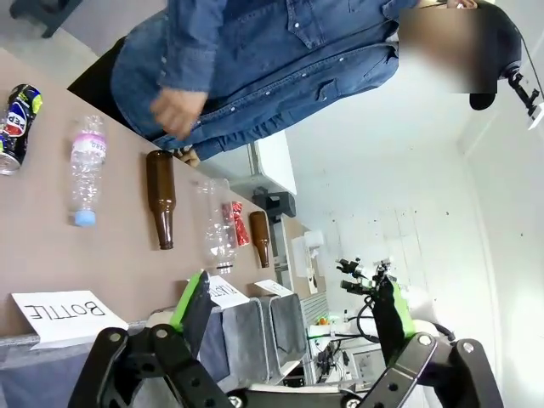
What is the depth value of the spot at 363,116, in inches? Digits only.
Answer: 108.0
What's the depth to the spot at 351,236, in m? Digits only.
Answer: 3.319
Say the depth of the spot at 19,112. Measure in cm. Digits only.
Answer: 27.9
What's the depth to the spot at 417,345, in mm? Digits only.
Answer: 88
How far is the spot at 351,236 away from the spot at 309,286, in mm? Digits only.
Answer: 1206
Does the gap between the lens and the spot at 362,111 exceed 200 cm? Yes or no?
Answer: yes
